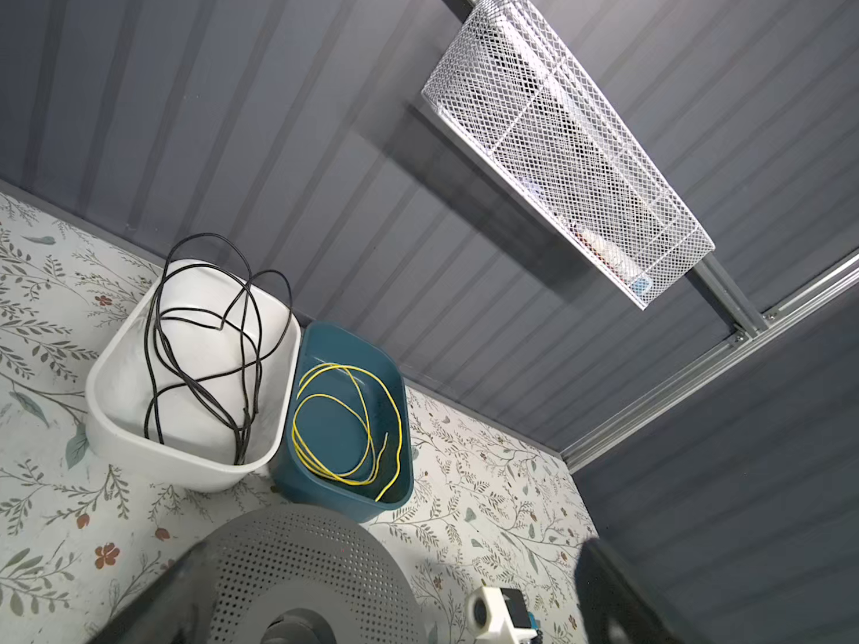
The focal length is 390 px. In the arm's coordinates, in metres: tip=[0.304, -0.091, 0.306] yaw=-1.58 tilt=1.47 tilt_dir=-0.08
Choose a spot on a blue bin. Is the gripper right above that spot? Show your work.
Blue bin: pixel (332, 431)
Where the gripper would land: below the image
Offset right in the image ≈ 0.104 m
Offset up in the image ≈ 0.318 m
Image right, in the arm's axes = (cos(yaw), sin(yaw)) = (cos(-1.58), sin(-1.58)) = (-0.009, -1.000)
Image up, in the arm's axes = (-sin(yaw), cos(yaw)) = (1.000, -0.009)
Move = offset right · image right + offset up · image up = 0.104 · (-0.009, -1.000) + 0.318 · (1.000, -0.009) = (0.317, -0.107) m
Goal = tip + move = (0.304, -0.091) + (0.317, -0.107) = (0.621, -0.198) m
Length of the move = √(0.317² + (-0.107)²) = 0.335 m
Lined up (within 0.02 m)? 0.335 ≥ 0.02, so no
